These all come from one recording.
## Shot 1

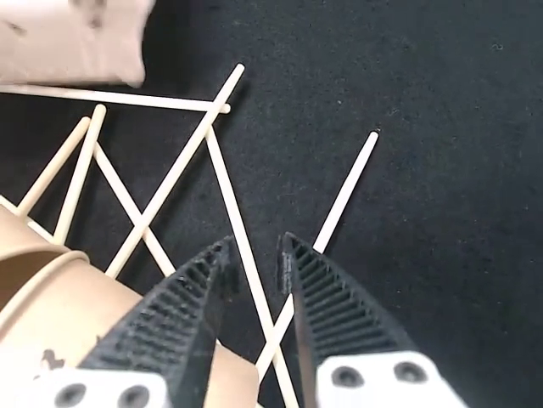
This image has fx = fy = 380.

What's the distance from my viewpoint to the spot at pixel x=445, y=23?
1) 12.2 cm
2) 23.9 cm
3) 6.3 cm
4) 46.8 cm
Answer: 2)
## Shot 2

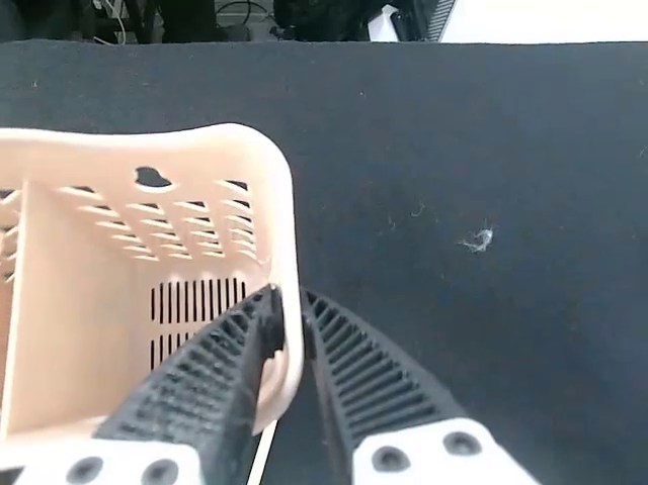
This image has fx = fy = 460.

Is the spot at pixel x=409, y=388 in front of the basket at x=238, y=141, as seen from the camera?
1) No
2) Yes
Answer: 2)
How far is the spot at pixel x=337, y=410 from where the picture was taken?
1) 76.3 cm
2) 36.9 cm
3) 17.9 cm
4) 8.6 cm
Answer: 4)
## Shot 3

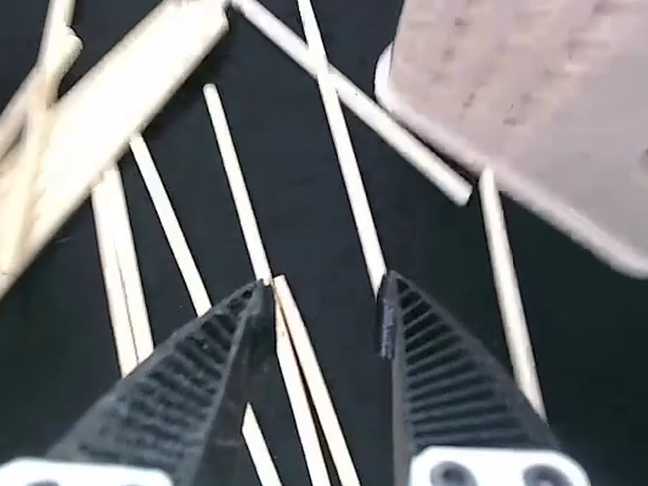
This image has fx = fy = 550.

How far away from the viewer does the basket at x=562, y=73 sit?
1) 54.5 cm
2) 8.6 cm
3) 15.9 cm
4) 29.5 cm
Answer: 3)
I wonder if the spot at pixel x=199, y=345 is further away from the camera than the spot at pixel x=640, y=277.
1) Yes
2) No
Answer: 2)
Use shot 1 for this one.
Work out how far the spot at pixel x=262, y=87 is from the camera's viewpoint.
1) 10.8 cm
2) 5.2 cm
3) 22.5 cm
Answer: 3)
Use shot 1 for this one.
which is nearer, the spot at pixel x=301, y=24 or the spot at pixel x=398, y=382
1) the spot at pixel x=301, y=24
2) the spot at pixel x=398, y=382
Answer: 2)
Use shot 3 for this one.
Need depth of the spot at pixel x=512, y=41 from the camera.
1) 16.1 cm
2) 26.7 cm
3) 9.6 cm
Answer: 1)
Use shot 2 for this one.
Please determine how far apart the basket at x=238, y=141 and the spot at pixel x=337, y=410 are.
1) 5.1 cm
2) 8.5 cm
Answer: 2)
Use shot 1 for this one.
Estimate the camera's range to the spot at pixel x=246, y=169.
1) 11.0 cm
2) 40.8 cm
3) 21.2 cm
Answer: 3)
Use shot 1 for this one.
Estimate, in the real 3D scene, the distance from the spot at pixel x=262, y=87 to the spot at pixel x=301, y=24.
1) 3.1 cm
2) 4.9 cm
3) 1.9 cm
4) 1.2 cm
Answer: 2)
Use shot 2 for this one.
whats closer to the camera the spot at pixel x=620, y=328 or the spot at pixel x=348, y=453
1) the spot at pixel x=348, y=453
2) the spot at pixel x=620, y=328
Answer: 1)
